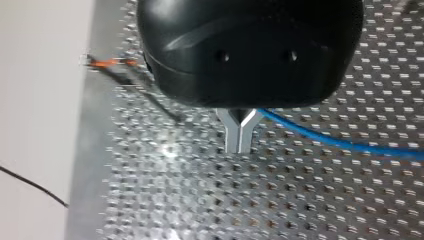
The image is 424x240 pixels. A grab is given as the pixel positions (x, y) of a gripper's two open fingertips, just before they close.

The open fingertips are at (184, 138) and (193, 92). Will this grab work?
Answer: No

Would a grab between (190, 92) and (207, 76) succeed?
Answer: No

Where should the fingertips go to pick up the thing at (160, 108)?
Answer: [[155, 118], [172, 101]]

